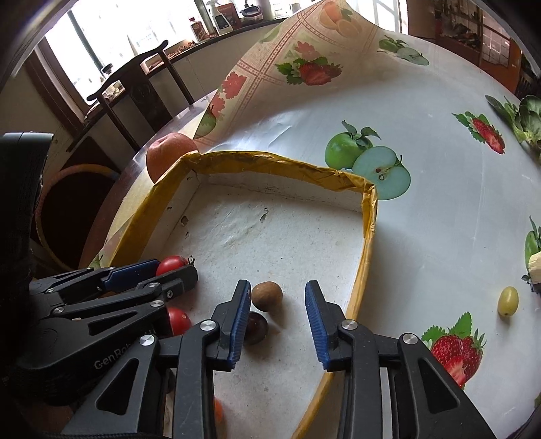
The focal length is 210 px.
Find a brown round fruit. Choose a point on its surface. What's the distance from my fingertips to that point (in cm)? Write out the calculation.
Where the fingertips would meet: pixel (277, 289), depth ≈ 12.9 cm
Brown round fruit: pixel (267, 294), depth ≈ 13.1 cm
Forward = object depth - fingertip depth = 13.1 - 12.9 = 0.2 cm
Right of the fingertips ≈ -0.6 cm
Down from the fingertips ≈ 0.4 cm
Straight-line distance = sqrt(forward^2 + right^2 + down^2) = sqrt(0.2^2 + (-0.6)^2 + 0.4^2) = 0.7 cm
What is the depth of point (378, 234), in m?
0.15
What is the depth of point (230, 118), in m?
0.25
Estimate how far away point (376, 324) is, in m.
0.12
